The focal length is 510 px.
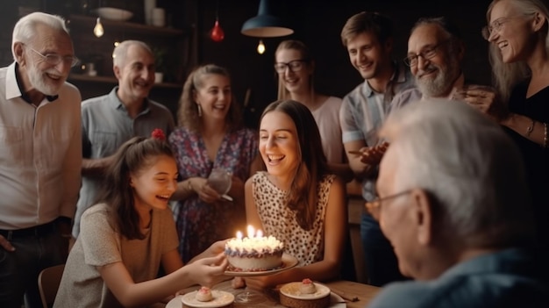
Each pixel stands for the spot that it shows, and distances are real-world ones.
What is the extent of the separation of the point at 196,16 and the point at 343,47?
5.03 ft

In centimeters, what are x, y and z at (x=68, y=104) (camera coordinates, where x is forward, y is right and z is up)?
(268, -108, 26)

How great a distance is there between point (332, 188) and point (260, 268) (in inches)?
27.6

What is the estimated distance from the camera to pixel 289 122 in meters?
2.44

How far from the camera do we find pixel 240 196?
2975 mm

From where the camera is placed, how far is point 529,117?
2.12 meters

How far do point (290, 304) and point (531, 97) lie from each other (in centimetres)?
131

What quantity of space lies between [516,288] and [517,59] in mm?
1599

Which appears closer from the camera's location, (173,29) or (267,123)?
(267,123)

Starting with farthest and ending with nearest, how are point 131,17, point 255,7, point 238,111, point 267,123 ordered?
point 255,7 → point 131,17 → point 238,111 → point 267,123

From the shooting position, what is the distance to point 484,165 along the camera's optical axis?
35.6 inches

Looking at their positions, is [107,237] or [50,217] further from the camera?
[50,217]

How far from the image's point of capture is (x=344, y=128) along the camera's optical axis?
3.10 m

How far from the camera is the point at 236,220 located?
121 inches

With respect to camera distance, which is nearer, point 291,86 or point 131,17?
point 291,86

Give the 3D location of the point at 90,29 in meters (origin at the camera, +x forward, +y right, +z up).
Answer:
(4.50, -1.62, 1.10)

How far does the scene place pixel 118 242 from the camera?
2.08 meters

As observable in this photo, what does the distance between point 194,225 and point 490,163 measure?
7.54ft

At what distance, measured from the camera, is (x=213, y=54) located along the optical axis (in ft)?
17.6

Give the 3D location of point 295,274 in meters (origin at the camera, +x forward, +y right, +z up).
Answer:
(2.08, 0.09, -0.49)

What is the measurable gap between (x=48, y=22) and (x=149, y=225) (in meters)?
1.12

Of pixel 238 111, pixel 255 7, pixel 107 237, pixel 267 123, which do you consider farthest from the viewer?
pixel 255 7

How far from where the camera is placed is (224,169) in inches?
113
